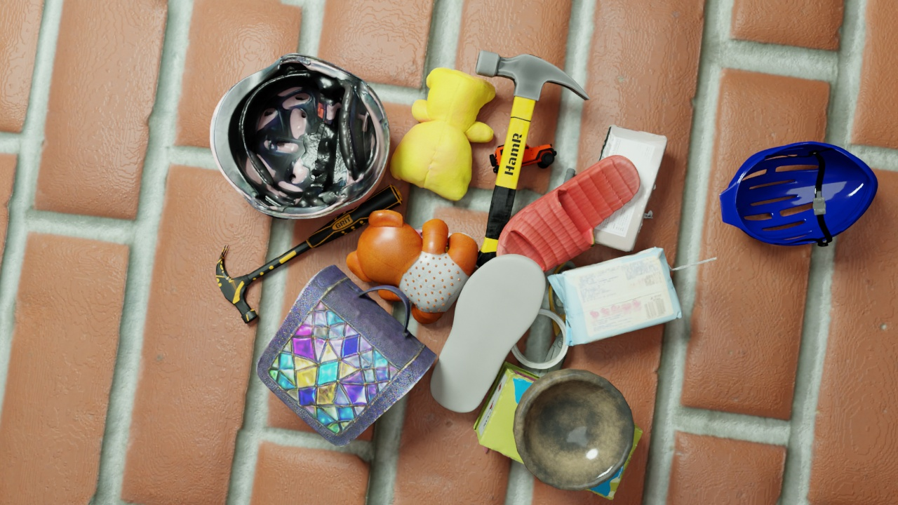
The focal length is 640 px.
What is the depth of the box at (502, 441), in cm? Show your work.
Opposite edges: (486, 400), (627, 466)
Real size ≈ 23.4 cm
Apparent size = √((627 - 486)² + (466 - 400)²) = 156 px
Depth = focal length · real size / apparent size = 640 · 23.4 / 156 = 96.0 cm
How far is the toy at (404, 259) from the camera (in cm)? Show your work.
Opposite edges: (363, 230), (461, 290)
Real size ≈ 17.2 cm
Apparent size = √((461 - 363)² + (290 - 230)²) = 115 px
Depth = focal length · real size / apparent size = 640 · 17.2 / 115 = 95.7 cm
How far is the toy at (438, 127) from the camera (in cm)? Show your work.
Opposite edges: (469, 74), (423, 188)
Real size ≈ 18.7 cm
Apparent size = √((469 - 423)² + (188 - 74)²) = 123 px
Depth = focal length · real size / apparent size = 640 · 18.7 / 123 = 97.3 cm
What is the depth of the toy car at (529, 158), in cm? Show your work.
Opposite edges: (489, 160), (556, 153)
Real size ≈ 10.4 cm
Apparent size = √((556 - 489)² + (160 - 153)²) = 67 px
Depth = focal length · real size / apparent size = 640 · 10.4 / 67 = 99.3 cm
